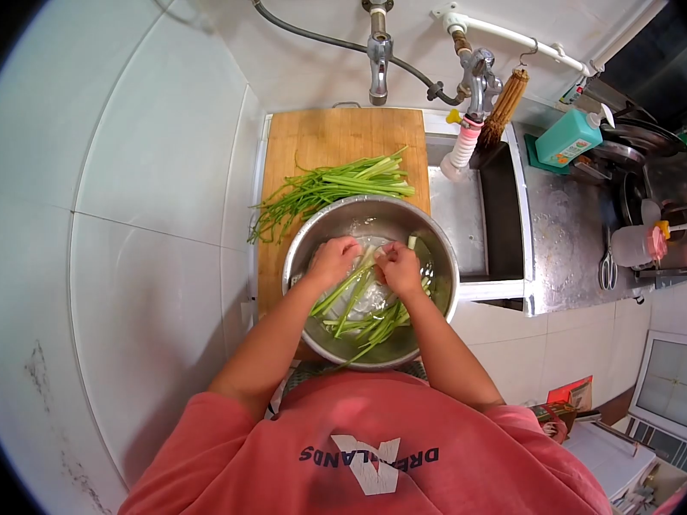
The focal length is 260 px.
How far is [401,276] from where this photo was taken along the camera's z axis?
41.8cm

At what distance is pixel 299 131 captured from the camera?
55.1 cm

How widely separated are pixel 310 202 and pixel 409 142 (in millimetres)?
259

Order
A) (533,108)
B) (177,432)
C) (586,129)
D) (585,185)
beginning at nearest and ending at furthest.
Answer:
(177,432) < (586,129) < (533,108) < (585,185)

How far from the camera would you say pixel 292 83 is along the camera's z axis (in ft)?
1.59

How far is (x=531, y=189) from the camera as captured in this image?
1.744 ft

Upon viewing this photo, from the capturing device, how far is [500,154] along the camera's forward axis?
0.59 m

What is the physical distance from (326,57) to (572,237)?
0.73m

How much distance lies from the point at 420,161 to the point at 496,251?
36.0cm

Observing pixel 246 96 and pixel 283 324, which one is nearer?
pixel 283 324

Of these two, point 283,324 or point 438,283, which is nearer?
point 283,324

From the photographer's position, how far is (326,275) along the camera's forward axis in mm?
431

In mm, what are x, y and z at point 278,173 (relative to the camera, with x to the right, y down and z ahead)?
(-145, -184, 546)

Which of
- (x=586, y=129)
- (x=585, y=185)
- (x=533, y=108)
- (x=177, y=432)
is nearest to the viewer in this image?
(x=177, y=432)

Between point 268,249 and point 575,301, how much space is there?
2.580 ft

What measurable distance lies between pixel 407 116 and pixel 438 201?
0.30 m

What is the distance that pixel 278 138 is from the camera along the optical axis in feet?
1.82

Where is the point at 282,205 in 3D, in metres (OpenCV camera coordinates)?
(-0.126, -0.106, 0.529)

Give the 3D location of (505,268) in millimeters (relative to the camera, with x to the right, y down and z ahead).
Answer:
(437, 30, 619)

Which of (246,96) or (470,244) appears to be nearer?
(246,96)

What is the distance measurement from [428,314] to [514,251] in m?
0.38

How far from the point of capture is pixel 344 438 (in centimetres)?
21.8

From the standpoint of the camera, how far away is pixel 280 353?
0.34 m
